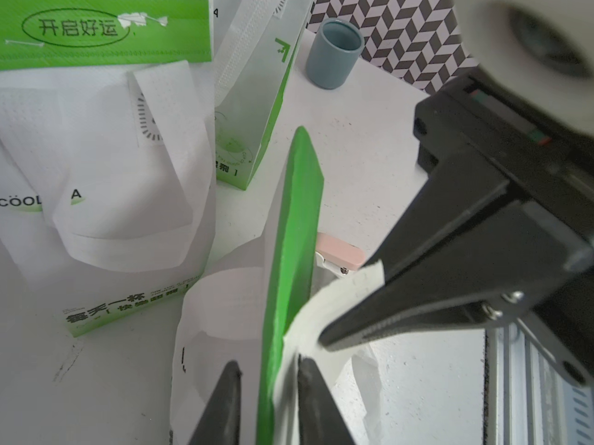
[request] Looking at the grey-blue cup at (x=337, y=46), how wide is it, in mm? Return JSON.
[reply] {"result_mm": 68}
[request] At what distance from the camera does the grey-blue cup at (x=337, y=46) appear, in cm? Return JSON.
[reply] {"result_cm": 49.6}
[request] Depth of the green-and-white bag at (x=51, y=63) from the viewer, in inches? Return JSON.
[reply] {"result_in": 4.7}
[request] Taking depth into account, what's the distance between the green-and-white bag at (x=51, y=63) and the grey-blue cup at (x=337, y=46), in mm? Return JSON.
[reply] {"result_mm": 464}
